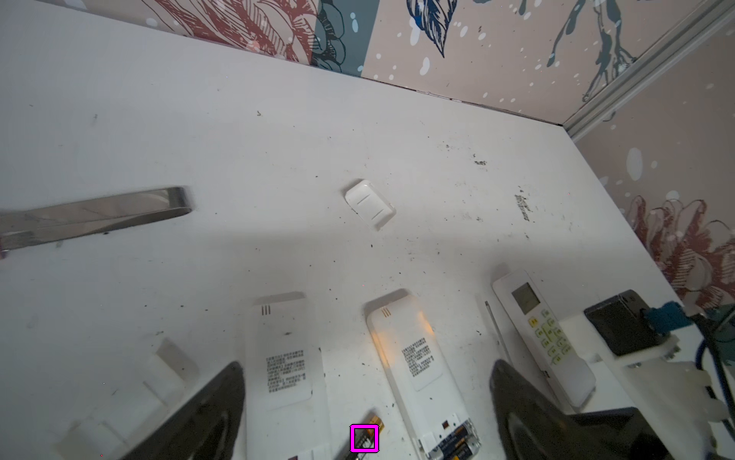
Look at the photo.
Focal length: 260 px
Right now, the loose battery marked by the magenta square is 0.133 meters from the gripper tips.
